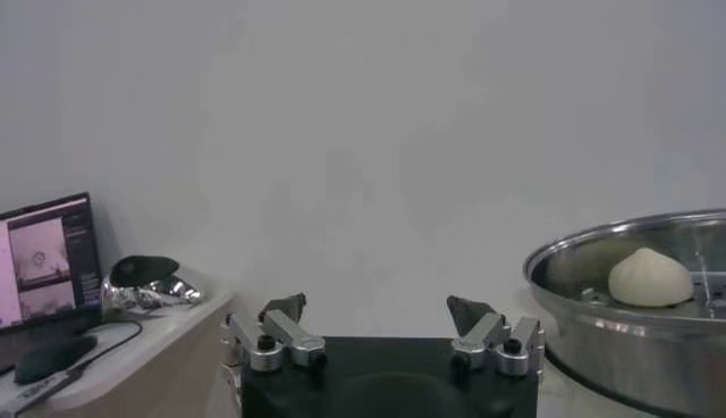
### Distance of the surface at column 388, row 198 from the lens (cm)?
69.3 cm.

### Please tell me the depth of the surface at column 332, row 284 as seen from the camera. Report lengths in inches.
28.6 in.

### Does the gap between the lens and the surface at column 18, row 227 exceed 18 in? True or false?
True.

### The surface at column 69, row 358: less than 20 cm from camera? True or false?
False.

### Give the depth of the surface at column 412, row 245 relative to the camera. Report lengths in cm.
69.7 cm.

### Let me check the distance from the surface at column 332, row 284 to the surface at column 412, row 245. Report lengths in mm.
172 mm.

